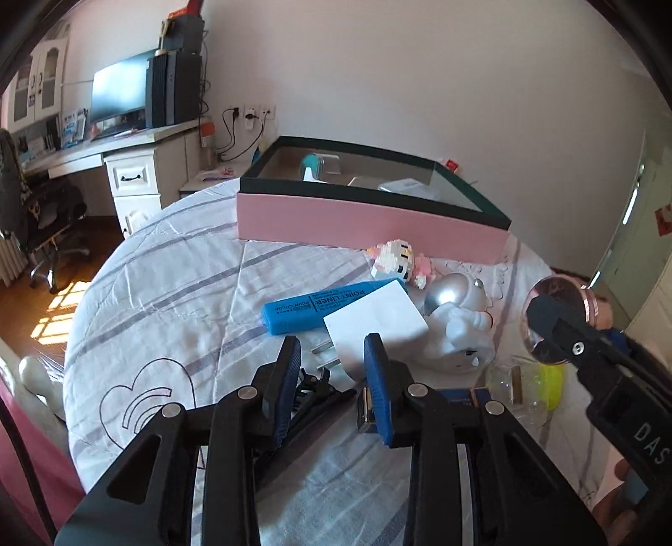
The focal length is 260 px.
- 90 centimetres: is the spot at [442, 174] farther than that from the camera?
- no
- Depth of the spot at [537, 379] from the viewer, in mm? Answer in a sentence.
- The camera sees the spot at [537, 379] at a depth of 131 millimetres.
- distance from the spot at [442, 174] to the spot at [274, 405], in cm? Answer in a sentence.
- The distance from the spot at [442, 174] to the spot at [274, 405] is 43.6 centimetres.
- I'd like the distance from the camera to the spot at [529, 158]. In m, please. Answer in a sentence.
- The estimated depth of the spot at [529, 158] from the camera is 1.240 metres.
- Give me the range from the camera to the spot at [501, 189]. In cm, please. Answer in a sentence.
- Relative to the camera, the spot at [501, 189] sits at a depth of 140.6 centimetres.
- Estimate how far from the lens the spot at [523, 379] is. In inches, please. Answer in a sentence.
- The z-distance from the camera to the spot at [523, 379] is 5.1 inches.
